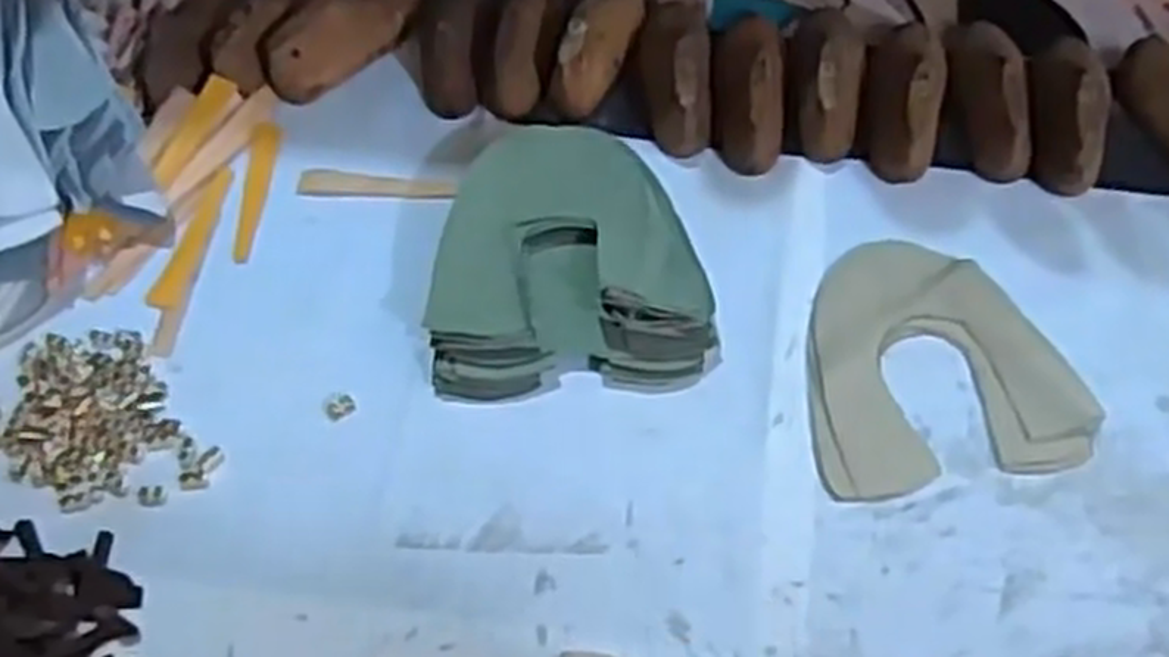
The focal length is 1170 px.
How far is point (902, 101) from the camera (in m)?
0.771
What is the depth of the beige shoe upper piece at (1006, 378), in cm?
71.9
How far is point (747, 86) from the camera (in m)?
0.788
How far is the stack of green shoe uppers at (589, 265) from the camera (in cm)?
74.4
